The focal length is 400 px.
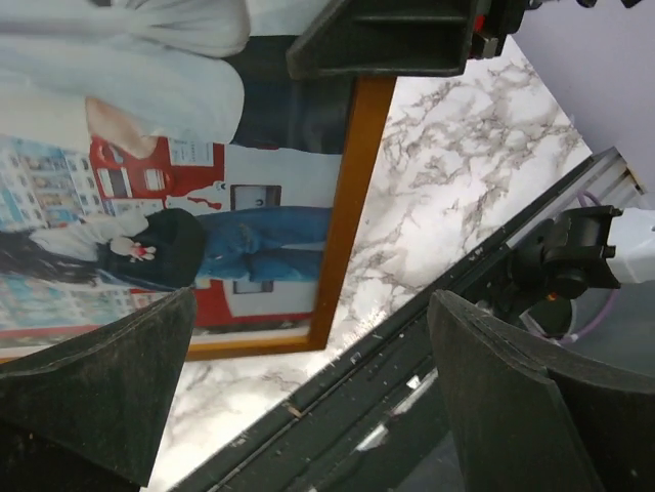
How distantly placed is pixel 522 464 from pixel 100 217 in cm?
23.8

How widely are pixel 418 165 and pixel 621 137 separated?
0.370m

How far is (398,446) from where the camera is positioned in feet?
1.440

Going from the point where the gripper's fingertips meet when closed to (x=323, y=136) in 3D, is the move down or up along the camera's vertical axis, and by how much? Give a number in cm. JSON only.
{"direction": "up", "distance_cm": 8.1}

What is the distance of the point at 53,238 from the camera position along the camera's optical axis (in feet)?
0.768

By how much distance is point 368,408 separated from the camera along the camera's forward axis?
442 mm

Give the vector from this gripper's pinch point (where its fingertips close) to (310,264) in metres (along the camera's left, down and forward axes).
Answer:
(0.008, -0.008, 0.146)

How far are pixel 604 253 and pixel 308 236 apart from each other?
0.312 m

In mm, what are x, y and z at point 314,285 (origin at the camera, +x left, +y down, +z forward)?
(12, 27, 314)

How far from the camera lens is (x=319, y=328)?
36.1 cm

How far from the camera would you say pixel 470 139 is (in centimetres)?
57.3

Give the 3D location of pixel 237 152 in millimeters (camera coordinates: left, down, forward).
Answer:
(51, -54, 219)

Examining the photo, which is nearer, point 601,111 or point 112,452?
point 112,452

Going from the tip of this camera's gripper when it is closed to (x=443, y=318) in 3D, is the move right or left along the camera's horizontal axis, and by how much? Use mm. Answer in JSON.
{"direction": "right", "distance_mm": 43}

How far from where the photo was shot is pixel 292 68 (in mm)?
183

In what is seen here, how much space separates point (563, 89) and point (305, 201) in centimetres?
61.6

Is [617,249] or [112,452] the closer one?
[112,452]

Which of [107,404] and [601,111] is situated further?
[601,111]

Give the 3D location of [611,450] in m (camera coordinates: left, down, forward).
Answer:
(-0.041, 0.029, 0.057)

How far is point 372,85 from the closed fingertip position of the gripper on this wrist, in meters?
0.118

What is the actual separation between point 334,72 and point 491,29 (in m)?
0.073

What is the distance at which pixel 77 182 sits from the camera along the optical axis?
212 mm

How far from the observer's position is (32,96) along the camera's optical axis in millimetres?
179

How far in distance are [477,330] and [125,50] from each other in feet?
0.600

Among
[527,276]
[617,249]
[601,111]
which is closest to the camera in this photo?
[617,249]

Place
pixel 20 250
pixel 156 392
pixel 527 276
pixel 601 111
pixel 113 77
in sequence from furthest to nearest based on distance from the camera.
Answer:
pixel 601 111
pixel 527 276
pixel 20 250
pixel 113 77
pixel 156 392

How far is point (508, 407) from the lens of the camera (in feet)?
0.277
